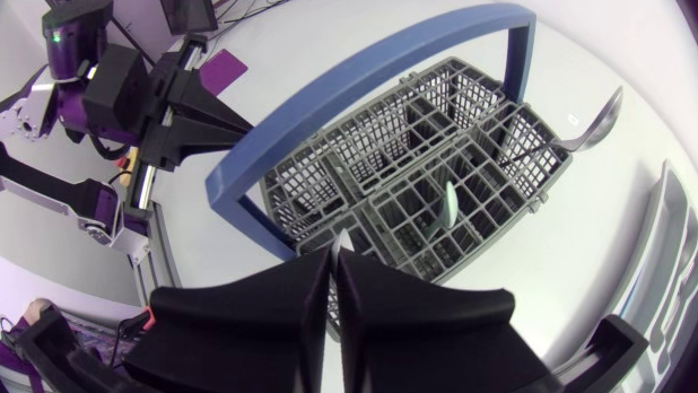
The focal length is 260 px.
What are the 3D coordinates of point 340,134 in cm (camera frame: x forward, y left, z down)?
(20.9, 0.7, -5.1)

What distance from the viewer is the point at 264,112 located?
16.71 inches

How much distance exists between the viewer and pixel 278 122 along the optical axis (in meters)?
0.087

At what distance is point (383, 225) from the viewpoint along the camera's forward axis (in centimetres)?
16.1

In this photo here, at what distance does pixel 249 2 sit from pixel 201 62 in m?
0.437

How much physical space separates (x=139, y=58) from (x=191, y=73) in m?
0.054

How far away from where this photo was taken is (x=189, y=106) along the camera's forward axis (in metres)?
0.156

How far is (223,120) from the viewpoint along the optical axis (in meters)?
0.173

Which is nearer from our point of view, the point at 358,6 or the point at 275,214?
the point at 275,214

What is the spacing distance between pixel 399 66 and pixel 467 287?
231 millimetres

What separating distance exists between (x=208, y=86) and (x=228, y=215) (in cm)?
60.7

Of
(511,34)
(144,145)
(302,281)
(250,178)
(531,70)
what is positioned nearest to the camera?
(302,281)

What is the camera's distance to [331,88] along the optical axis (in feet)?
0.274

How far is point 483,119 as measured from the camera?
169mm

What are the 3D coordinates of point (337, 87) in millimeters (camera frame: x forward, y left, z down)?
(83, 4, -38)

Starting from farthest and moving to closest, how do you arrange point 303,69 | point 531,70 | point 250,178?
point 303,69 → point 531,70 → point 250,178

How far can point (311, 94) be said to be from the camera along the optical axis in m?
0.085

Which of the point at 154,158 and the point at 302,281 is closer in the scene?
the point at 302,281

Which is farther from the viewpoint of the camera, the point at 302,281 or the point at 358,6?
the point at 358,6

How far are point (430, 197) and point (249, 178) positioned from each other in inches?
5.19

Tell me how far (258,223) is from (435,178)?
0.394 feet

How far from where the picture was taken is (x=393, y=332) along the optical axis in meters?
0.041

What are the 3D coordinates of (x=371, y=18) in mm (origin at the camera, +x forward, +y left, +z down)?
(477, -55, -398)
